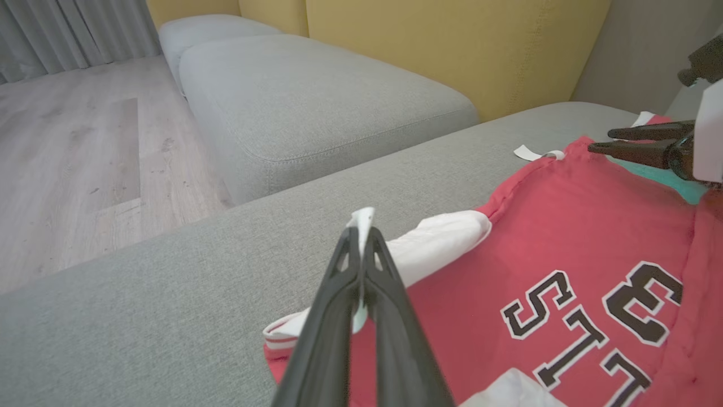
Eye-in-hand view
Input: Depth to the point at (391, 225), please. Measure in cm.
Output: 25.5 cm
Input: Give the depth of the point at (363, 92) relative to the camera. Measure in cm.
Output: 58.2 cm
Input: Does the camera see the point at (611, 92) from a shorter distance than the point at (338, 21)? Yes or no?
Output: Yes
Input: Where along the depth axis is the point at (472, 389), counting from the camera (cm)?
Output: 15.3 cm
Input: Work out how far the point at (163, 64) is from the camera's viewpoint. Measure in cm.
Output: 220.6 cm
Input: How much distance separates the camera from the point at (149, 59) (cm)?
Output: 235.7 cm
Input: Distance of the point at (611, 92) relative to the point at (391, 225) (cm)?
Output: 81.9 cm
